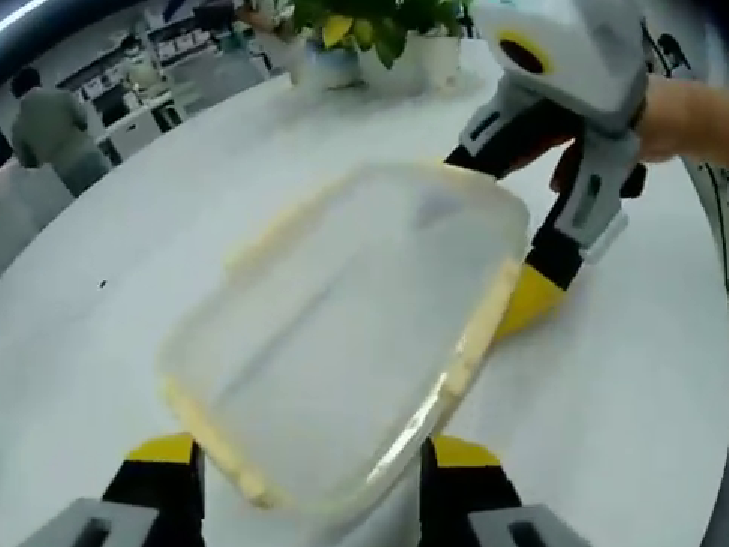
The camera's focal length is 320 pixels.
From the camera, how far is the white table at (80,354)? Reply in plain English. The distance from the camera to the white table at (80,354) is 20.7 centimeters.
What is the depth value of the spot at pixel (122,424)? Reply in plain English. The range from the camera to the spot at pixel (122,424) is 15.7 centimeters.
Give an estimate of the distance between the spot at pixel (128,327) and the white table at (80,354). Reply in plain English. As the crow flies, the spot at pixel (128,327) to the white table at (80,354) is 7.2 centimeters.
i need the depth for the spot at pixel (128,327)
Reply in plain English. From where the picture was taken, the spot at pixel (128,327) is about 22.3 centimeters away.
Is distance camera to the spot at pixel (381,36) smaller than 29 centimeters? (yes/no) no
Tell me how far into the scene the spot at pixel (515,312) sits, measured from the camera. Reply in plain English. The range from the camera to the spot at pixel (515,312) is 15.3 centimeters.
